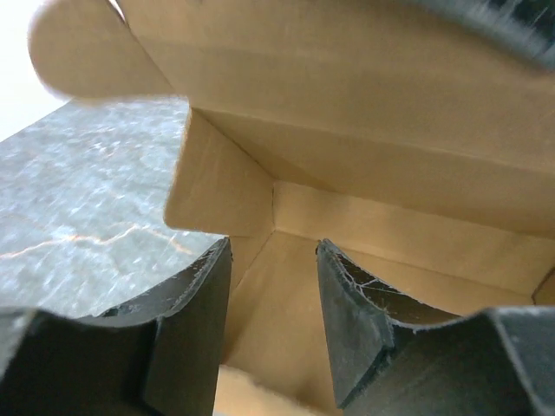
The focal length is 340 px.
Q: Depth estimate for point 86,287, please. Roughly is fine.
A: 32 centimetres
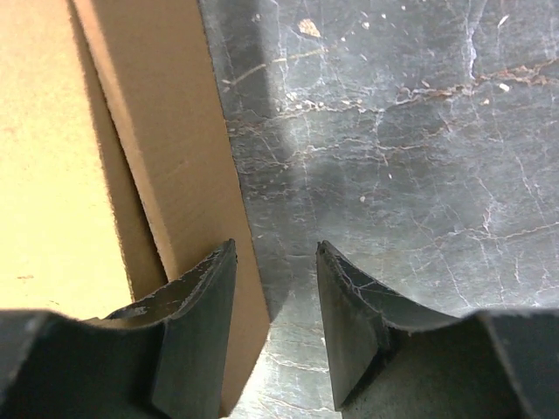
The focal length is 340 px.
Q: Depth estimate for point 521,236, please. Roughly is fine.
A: 14 centimetres
